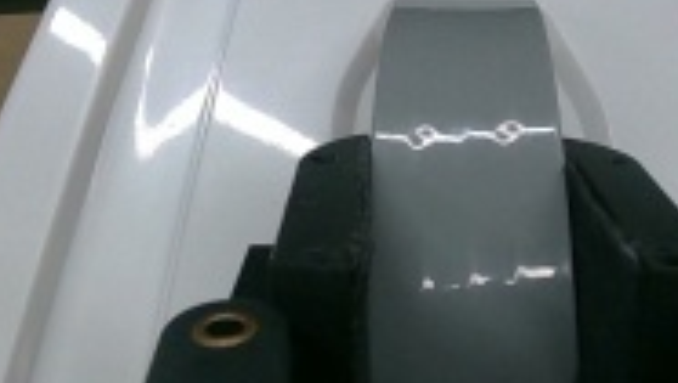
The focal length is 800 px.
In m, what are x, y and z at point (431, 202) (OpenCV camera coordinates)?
(0.011, 0.001, 0.094)

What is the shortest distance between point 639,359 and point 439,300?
0.023m

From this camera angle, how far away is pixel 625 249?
2.99 inches

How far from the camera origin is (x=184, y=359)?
6.7 cm

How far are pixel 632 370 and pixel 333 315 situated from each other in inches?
1.15

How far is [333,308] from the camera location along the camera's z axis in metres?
0.074

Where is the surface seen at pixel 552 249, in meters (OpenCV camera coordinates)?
(0.025, 0.007, 0.090)

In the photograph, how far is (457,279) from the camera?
9.0 centimetres

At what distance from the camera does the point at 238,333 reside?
0.072 meters

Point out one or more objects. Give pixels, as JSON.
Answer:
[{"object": "white lid", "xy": [165, 187]}, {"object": "grey handle", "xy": [468, 103]}]

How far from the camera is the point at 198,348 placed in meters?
0.068

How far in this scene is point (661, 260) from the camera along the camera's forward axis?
7.4 cm

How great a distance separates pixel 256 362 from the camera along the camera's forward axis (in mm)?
66

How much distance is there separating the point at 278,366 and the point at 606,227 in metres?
0.037
